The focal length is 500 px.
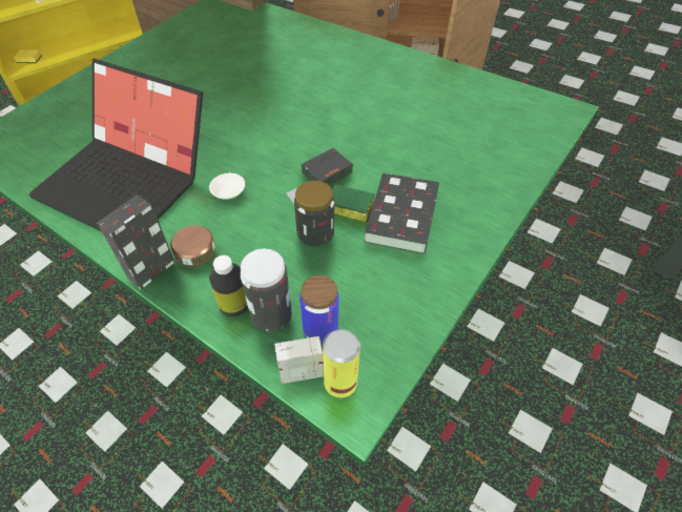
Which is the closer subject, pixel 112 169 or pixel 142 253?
pixel 142 253

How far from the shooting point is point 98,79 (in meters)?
1.10

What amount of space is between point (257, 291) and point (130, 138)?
0.61 metres

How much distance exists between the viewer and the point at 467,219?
40.91 inches

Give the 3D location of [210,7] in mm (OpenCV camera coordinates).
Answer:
(-432, -824, 1612)

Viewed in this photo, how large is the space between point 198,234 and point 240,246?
87 mm

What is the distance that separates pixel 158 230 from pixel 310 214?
0.920 ft

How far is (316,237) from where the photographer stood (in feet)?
3.16

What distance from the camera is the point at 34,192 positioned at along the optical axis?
41.74 inches

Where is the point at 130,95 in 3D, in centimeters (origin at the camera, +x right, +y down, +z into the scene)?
(-47.4, -36.4, 108.0)

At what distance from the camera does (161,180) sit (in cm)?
108.7

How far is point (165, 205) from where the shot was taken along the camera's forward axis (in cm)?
103.9

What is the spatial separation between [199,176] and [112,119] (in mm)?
254

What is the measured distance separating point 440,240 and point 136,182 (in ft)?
2.22

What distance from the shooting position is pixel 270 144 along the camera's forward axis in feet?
3.88

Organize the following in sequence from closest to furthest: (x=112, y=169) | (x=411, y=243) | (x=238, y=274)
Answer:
(x=238, y=274) → (x=411, y=243) → (x=112, y=169)

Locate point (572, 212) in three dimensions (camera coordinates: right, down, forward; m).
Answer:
(0.870, -0.163, 1.978)

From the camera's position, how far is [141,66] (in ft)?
4.59

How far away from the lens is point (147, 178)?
3.576 feet

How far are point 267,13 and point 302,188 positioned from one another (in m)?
0.94

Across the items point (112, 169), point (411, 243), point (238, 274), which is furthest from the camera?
point (112, 169)
